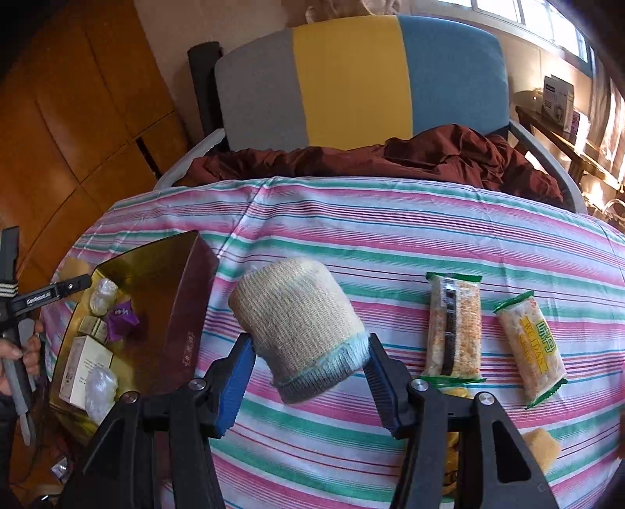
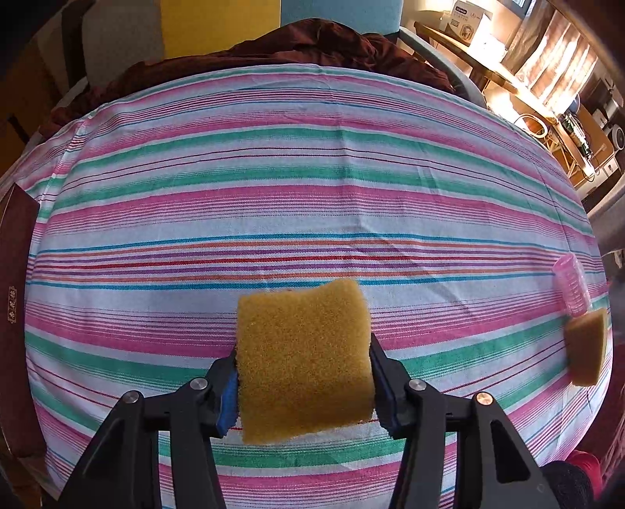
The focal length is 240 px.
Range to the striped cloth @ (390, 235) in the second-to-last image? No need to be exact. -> The depth is 0.27 m.
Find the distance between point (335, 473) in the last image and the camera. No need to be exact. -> About 0.10 m from the camera.
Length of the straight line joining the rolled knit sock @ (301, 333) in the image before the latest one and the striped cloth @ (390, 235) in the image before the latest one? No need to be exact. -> Close to 0.20 m.
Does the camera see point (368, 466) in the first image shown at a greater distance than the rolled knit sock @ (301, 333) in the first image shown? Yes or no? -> Yes.
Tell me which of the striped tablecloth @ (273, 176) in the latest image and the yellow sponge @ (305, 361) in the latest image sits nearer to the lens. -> The yellow sponge is nearer the lens.
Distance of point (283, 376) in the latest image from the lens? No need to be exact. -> Approximately 0.09 m.
